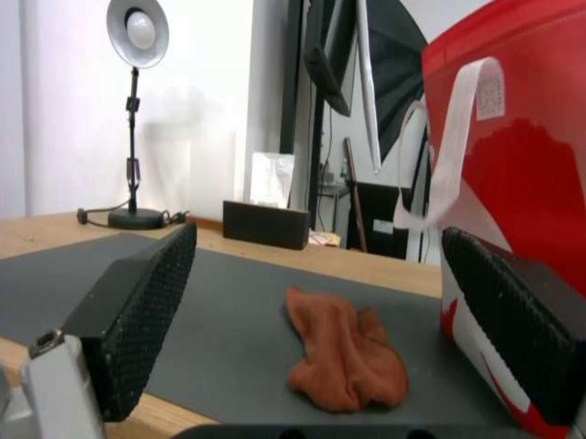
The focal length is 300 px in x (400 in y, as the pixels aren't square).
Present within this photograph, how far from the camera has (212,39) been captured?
926 millimetres

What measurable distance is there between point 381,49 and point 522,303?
1.405 metres

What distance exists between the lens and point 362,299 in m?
0.534

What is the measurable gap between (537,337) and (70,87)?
136.9 centimetres

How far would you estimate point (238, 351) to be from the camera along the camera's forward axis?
0.347 metres

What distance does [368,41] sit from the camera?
1.281m

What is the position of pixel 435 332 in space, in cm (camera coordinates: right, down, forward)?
(21.1, 12.6, 44.3)

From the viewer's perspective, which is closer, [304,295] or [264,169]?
[304,295]

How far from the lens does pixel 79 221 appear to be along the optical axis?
820 millimetres

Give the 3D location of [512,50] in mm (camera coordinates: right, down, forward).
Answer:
(178, -103, 243)

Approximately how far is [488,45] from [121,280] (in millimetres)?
308

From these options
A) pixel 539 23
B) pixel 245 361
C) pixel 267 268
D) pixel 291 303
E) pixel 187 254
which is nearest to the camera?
pixel 187 254

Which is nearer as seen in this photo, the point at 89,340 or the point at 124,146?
the point at 89,340

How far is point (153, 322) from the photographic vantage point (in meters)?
0.088

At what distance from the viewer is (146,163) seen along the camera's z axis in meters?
1.019

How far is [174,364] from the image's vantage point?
0.313m

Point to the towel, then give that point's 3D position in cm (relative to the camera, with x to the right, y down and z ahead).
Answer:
(345, 354), at (5.3, 10.3, 30.4)

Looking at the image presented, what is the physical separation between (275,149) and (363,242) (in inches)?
66.12
